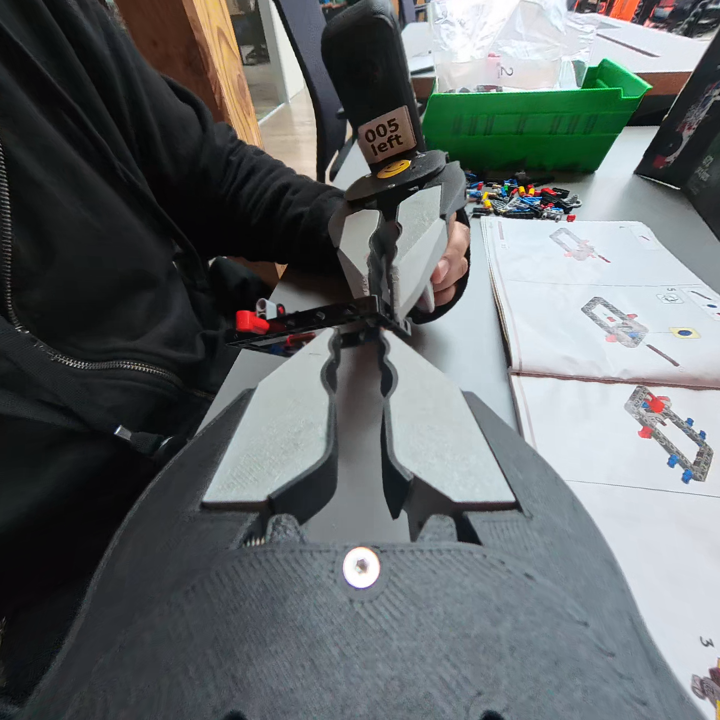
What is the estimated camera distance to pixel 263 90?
3.88 m

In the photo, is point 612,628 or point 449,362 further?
point 449,362

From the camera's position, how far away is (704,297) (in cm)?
27.9

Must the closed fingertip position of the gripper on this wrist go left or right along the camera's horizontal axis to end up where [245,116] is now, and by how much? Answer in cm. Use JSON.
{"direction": "left", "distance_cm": 31.8}

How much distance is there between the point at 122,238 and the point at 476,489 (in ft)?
1.02

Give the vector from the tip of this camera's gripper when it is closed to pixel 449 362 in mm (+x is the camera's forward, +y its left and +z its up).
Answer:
(113, -79, -16)

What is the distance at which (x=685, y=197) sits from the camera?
0.41m

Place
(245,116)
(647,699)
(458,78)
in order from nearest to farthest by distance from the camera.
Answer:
(647,699) < (458,78) < (245,116)

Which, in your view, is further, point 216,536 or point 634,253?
point 634,253

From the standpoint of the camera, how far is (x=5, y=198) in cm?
18.5

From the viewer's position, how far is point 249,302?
0.35m

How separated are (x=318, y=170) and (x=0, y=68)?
108.2 centimetres

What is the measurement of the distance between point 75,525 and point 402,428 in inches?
11.55

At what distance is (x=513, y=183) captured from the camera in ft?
1.51

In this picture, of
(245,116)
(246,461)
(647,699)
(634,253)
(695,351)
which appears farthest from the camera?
(245,116)

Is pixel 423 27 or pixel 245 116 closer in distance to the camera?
pixel 245 116

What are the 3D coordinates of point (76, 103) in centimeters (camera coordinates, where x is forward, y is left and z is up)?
(22.4, 21.0, 19.0)

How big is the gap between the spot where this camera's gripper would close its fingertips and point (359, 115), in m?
0.16

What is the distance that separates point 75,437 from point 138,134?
272mm

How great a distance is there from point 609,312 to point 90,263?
43.9 centimetres

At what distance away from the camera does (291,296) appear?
337 mm

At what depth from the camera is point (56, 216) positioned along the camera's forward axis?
208mm

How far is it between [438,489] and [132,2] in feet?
3.51

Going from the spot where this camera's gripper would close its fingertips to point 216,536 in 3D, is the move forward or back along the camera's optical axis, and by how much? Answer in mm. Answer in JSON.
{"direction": "back", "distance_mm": 95}

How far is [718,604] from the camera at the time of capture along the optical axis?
0.15m

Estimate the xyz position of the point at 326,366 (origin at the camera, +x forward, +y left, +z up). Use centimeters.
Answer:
(10.6, 1.2, -0.2)

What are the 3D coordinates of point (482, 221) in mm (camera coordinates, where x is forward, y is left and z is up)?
(405, -165, 186)
